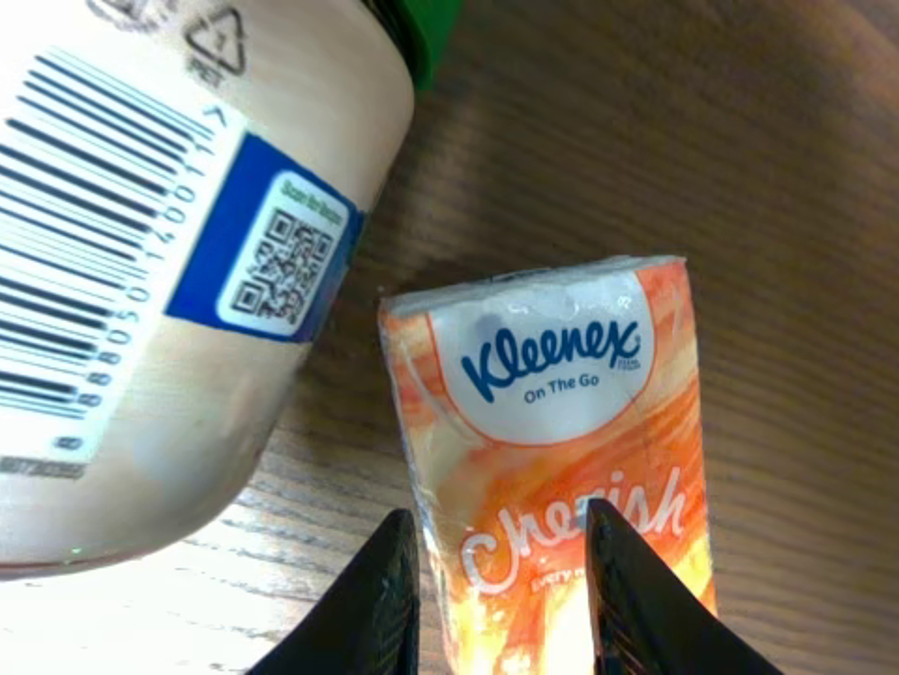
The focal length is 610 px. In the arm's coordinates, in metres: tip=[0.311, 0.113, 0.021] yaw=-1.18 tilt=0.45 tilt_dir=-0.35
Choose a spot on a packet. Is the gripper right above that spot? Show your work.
Packet: at (540, 359)
Spot straight below the gripper: (485, 558)
Offset right in the image ≈ 0.007 m
Offset up in the image ≈ 0.032 m
Image right, in the arm's axes = (cos(yaw), sin(yaw)) = (cos(-1.18), sin(-1.18)) = (0.381, -0.925)
Image up, in the arm's axes = (-sin(yaw), cos(yaw)) = (0.925, 0.381)
Move = offset right × image right + offset up × image up = 0.007 × (0.381, -0.925) + 0.032 × (0.925, 0.381) = (0.032, 0.006) m
Goal = tip + move = (0.311, 0.113) + (0.032, 0.006) = (0.343, 0.119) m
Distance to move = √(0.032² + 0.006²) = 0.033 m
Lined up (within 0.02 m)? 0.033 ≥ 0.02, so no
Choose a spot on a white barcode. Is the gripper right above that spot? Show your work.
White barcode: at (107, 165)
Spot straight below the gripper: (485, 558)
Offset right in the image ≈ -0.041 m
Offset up in the image ≈ 0.051 m
Image right, in the arm's axes = (cos(yaw), sin(yaw)) = (cos(-1.18), sin(-1.18)) = (0.381, -0.925)
Image up, in the arm's axes = (-sin(yaw), cos(yaw)) = (0.925, 0.381)
Move = offset right × image right + offset up × image up = -0.041 × (0.381, -0.925) + 0.051 × (0.925, 0.381) = (0.032, 0.057) m
Goal = tip + move = (0.311, 0.113) + (0.032, 0.057) = (0.343, 0.170) m
Distance to move = √(0.032² + 0.057²) = 0.065 m
Lined up (within 0.02 m)? 0.065 ≥ 0.02, so no
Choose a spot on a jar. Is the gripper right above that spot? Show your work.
Jar: at (148, 141)
Spot straight below the gripper: (485, 558)
Offset right in the image ≈ -0.038 m
Offset up in the image ≈ 0.053 m
Image right, in the arm's axes = (cos(yaw), sin(yaw)) = (cos(-1.18), sin(-1.18)) = (0.381, -0.925)
Image up, in the arm's axes = (-sin(yaw), cos(yaw)) = (0.925, 0.381)
Move = offset right × image right + offset up × image up = -0.038 × (0.381, -0.925) + 0.053 × (0.925, 0.381) = (0.035, 0.055) m
Goal = tip + move = (0.311, 0.113) + (0.035, 0.055) = (0.346, 0.168) m
Distance to move = √(0.035² + 0.055²) = 0.065 m
Lined up (within 0.02 m)? 0.065 ≥ 0.02, so no
